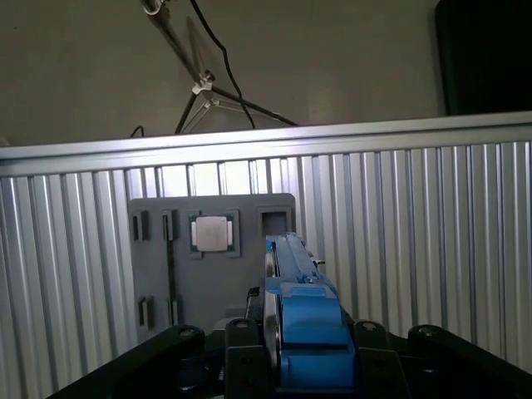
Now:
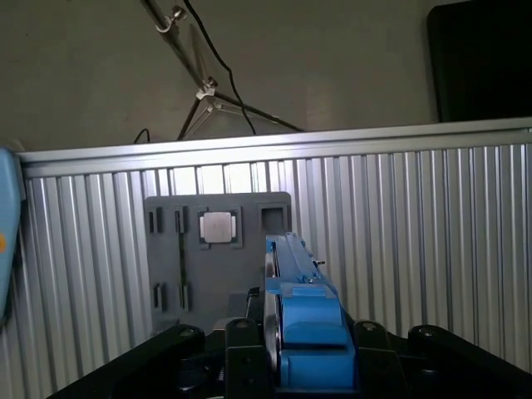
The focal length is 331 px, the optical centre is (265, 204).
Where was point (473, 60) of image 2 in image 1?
[483, 54]
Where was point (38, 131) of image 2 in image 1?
[28, 128]
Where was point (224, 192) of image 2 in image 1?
[219, 193]
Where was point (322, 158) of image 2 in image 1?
[330, 155]
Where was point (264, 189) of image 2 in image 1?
[265, 191]
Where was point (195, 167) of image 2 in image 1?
[187, 165]
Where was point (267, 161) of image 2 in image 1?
[268, 159]
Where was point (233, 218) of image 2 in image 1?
[230, 223]
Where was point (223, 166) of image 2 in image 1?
[218, 164]
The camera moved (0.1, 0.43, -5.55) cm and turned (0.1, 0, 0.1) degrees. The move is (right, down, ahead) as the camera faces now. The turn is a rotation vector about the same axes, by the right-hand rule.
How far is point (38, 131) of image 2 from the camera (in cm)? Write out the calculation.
In image 1: (28, 128)
Lens distortion: small
Without the rotation = (28, 128) rotated by (-0.1, 0, -0.1) degrees = (28, 129)
Shift in x = 28 - 38 = -10 px
Pixels from centre = 28 - 265 = -237 px
Depth = (focal length * move right - pixels from centre * move ahead) / shift = (331 * 0.1 - (-237) * (-5.55)) / (-10) = (33.1 - 1315.35) / (-10) = -1282.25 / (-10) = 128.2 cm
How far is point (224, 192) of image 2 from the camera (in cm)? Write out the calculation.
In image 1: (219, 193)
Lens distortion: small
Without the rotation = (219, 193) rotated by (-0.1, 0, -0.1) degrees = (219, 194)
Shift in x = 219 - 224 = -5 px, too small to triangulate
Estimated depth ~ 46.9 cm
